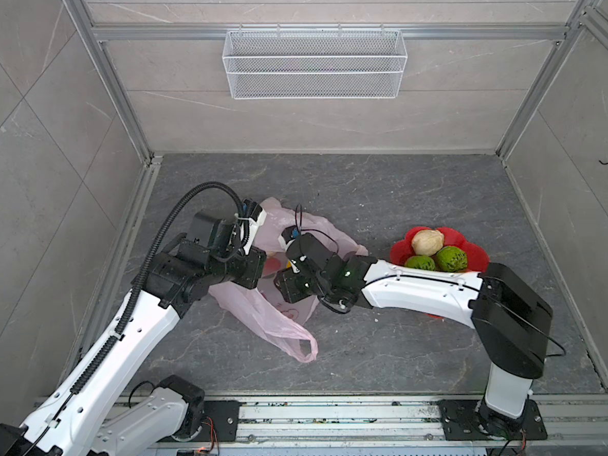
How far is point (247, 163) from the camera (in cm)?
120.9
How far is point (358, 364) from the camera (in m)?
0.822
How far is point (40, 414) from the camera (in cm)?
39.6
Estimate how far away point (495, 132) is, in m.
1.209
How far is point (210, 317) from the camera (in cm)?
89.2
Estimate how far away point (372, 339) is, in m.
0.860
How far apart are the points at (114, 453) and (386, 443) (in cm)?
50.1
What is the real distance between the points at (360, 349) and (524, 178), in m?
0.780
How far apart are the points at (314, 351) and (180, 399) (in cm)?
23.9
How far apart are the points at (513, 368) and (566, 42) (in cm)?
84.5
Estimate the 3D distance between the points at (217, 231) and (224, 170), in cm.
65.0
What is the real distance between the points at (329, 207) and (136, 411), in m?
0.680
